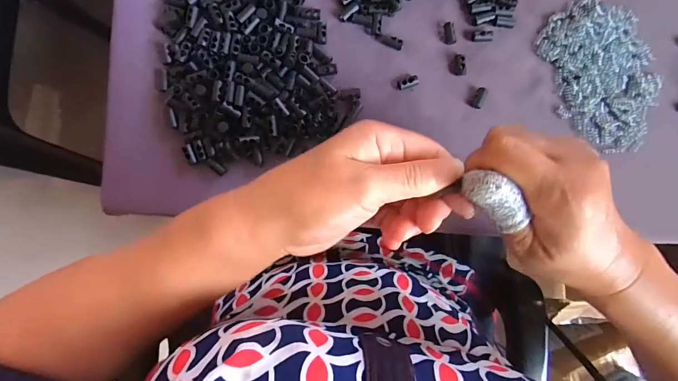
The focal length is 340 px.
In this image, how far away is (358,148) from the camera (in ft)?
0.60

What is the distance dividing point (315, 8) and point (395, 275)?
0.842 feet

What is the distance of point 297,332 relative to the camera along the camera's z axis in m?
0.19

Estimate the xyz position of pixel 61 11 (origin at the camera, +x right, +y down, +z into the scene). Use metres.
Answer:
(-0.504, -0.326, 0.623)

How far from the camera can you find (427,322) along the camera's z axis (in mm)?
277

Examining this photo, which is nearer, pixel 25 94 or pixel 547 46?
pixel 547 46

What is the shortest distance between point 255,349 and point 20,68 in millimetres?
727

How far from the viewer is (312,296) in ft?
0.92

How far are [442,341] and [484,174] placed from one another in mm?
161

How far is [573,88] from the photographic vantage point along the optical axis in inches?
12.48

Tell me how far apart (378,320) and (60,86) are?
76.6cm

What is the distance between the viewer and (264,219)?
176 mm

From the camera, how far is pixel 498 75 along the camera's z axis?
12.53 inches

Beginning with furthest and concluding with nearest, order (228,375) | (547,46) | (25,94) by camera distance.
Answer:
1. (25,94)
2. (547,46)
3. (228,375)

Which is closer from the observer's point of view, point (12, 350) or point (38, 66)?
point (12, 350)

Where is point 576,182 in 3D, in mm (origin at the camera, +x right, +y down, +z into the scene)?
(118, -4, 170)

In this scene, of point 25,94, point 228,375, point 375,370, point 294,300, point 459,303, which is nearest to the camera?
point 228,375

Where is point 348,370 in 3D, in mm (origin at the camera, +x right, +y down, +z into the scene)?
(5, 95, 181)

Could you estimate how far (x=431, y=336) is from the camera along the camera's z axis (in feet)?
0.88

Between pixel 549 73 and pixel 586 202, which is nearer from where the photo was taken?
pixel 586 202

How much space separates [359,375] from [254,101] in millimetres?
227

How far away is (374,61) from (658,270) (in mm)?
258

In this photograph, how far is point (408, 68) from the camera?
31.7 centimetres
